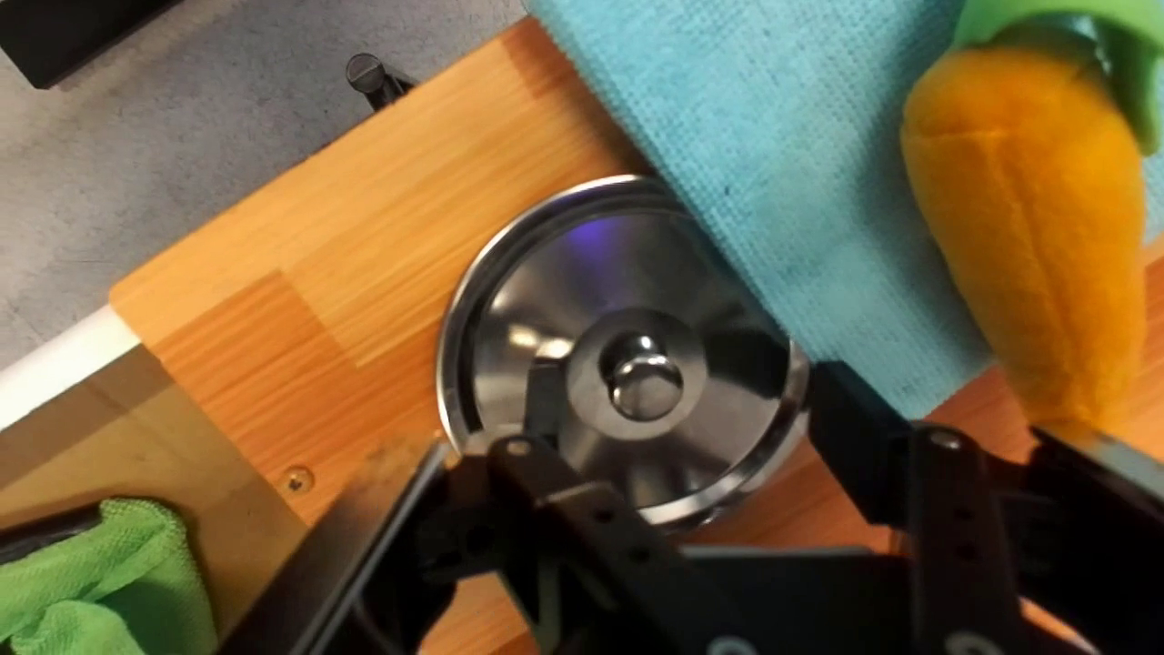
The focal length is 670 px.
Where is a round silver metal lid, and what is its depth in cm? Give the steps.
Position in the image: (600, 289)
Opposite edges: (495, 237), (718, 509)
Span in the image = √((718 - 495)² + (509 - 237)²) = 352 px
True span ≈ 9.4 cm
Distance from the camera = focal length · true span / span in the image = 670 · 9.4 / 352 = 17.9 cm
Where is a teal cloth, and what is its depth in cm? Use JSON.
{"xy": [753, 87], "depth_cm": 14.5}
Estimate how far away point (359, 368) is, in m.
0.164
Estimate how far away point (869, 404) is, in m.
0.139
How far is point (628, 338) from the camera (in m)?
0.167
